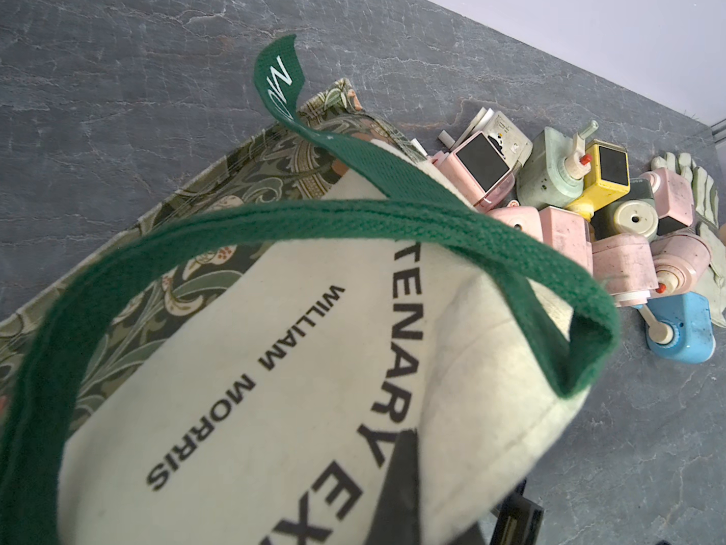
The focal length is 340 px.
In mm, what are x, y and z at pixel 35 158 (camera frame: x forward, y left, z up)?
(291, 239, 81)

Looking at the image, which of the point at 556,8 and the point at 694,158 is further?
the point at 694,158

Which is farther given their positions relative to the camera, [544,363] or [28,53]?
[28,53]

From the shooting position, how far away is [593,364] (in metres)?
0.08

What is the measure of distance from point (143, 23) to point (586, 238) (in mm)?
465

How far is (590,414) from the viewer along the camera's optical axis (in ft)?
1.24

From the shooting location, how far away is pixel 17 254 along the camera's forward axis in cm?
27.7

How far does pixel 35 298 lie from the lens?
27.0cm

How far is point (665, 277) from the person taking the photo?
0.37 meters

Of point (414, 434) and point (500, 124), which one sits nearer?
point (414, 434)

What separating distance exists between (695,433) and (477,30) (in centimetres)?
61.2

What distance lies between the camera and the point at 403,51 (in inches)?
15.98

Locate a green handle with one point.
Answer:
(346, 223)

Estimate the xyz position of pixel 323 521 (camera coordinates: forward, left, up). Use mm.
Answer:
(89, 9, -57)

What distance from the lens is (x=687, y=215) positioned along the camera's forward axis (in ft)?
1.40

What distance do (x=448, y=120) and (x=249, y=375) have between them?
37.6 cm

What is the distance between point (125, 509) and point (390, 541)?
0.10 meters

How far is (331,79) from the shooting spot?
37.1 cm
